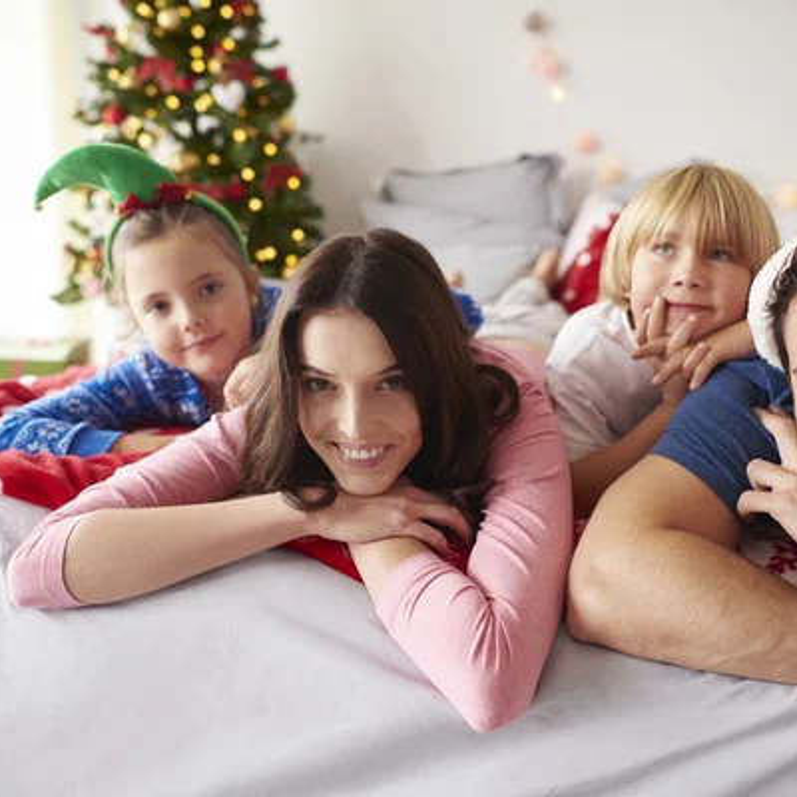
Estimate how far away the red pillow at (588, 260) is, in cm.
296.0
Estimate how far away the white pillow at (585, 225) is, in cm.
318.8
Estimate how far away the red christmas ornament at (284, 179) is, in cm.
327.4
